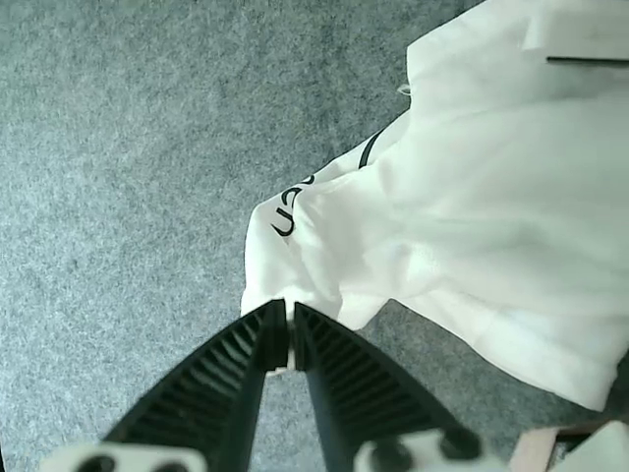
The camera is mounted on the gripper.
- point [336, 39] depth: 231 mm
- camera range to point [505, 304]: 183 mm
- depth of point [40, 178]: 350 mm
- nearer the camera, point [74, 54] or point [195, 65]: Point [195, 65]
